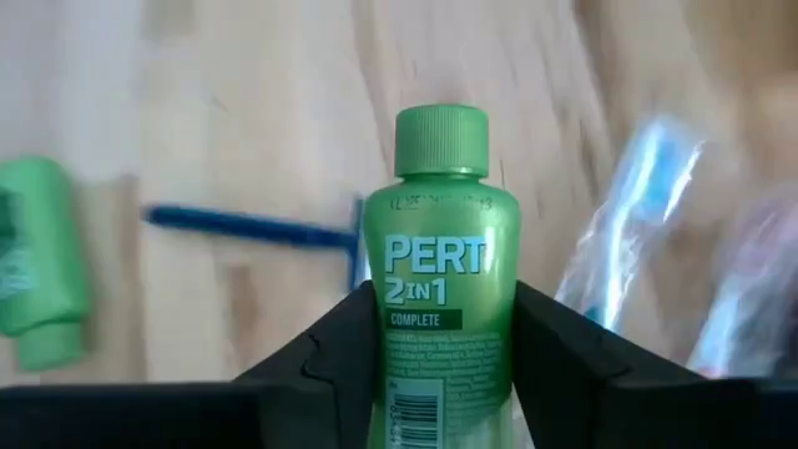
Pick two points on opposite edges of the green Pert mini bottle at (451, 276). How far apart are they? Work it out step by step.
Real size ~ 3.2 cm
Edges: (373, 276), (515, 276)
Apparent size = 515 - 373 = 142 px
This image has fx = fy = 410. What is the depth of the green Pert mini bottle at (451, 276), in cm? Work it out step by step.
Distance from the camera = focal length * real size / apparent size = 410 * 3.2 / 142 = 9.2 cm
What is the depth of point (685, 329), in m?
0.146
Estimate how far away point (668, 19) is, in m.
0.164
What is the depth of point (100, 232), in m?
0.195
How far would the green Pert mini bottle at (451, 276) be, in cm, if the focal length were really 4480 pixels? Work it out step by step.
Distance from the camera = focal length * real size / apparent size = 4480 * 3.2 / 142 = 101.0 cm
